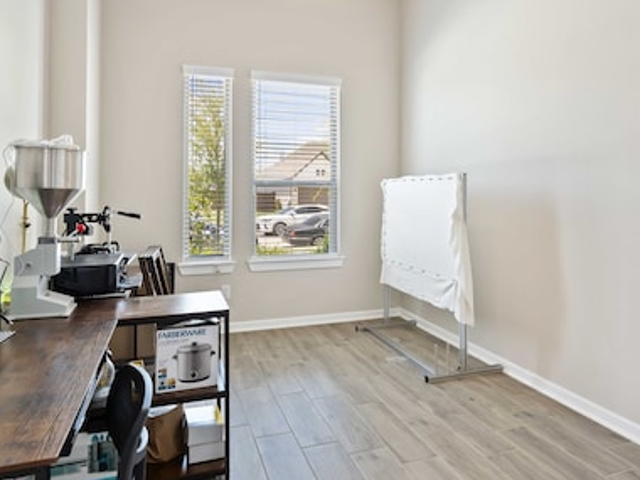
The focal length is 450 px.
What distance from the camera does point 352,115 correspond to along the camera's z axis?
4382 millimetres

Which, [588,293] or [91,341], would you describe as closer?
[91,341]

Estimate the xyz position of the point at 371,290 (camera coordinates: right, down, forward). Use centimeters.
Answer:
(52, 49, 457)

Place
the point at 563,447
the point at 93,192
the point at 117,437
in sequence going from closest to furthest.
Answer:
the point at 117,437
the point at 563,447
the point at 93,192

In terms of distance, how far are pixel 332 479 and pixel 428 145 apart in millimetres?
2920

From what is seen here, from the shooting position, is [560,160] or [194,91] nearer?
[560,160]

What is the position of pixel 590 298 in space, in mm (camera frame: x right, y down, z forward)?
(1550, 328, 2617)

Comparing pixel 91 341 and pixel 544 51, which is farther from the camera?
pixel 544 51

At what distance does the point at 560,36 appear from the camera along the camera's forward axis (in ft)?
8.92

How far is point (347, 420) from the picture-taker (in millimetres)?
2602

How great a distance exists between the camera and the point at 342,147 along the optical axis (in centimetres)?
437

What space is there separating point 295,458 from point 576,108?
2479 millimetres

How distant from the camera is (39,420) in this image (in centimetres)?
97

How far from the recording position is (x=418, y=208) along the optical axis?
3.46 meters

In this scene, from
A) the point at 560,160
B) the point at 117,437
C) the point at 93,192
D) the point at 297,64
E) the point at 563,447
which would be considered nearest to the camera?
the point at 117,437

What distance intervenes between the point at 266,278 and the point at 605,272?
2.68 meters

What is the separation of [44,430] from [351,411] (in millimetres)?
2004

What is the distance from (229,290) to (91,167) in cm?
153

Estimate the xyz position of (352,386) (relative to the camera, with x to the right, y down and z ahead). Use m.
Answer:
(0.22, 0.94, 3.03)

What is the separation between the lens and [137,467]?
115 centimetres

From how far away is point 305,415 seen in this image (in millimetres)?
2660

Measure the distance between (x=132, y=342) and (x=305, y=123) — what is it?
2.45 meters

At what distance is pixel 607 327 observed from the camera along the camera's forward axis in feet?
8.29
